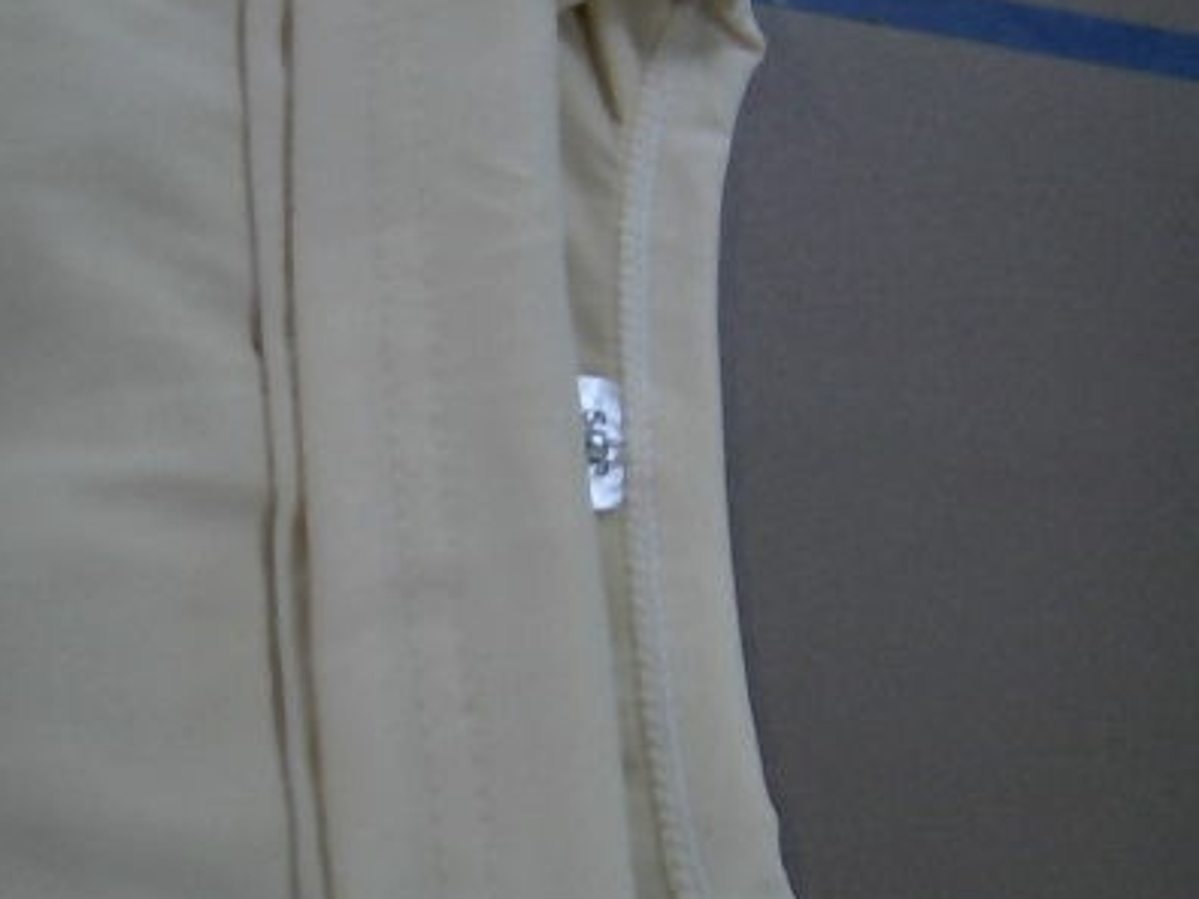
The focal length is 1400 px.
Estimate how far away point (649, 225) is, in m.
0.211
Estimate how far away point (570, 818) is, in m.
0.177
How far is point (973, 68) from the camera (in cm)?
24.0
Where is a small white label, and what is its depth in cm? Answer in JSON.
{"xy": [601, 410], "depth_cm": 20.2}
